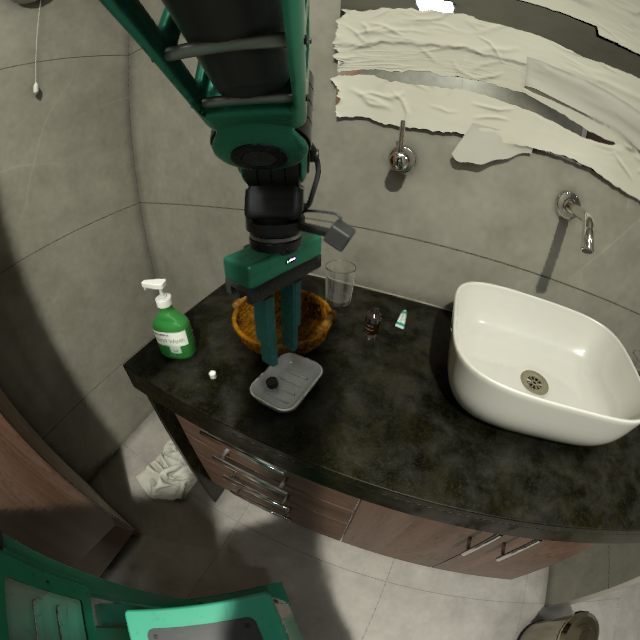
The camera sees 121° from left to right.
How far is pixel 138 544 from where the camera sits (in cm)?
80.4

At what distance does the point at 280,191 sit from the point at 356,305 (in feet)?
1.533

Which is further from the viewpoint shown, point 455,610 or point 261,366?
point 455,610

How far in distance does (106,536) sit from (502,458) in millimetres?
1155

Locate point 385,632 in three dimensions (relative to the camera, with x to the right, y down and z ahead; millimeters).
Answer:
(221, 1055, 618)

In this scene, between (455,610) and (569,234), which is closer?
(569,234)

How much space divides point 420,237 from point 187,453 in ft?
2.869

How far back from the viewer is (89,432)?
38.16 inches

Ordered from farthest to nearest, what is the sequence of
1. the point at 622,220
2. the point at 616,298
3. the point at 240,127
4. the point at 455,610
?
the point at 455,610 → the point at 616,298 → the point at 622,220 → the point at 240,127

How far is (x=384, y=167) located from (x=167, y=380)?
63.8 cm

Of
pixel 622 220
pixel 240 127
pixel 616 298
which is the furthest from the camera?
pixel 616 298

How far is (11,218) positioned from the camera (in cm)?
52.2

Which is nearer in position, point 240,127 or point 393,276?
point 240,127

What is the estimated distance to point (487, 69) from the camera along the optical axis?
39.8cm

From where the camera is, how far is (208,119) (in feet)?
0.514

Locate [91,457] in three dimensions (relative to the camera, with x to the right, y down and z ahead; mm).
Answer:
(-1012, 609, 982)

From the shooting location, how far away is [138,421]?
1.255 metres

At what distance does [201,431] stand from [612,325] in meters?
1.047

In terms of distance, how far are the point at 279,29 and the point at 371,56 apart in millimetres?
583

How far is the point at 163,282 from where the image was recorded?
47.9 cm

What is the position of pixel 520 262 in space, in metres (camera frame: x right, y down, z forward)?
(0.470, -0.135, 0.598)

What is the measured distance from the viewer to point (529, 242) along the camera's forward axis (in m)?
0.564

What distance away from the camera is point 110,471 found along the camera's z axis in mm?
1035
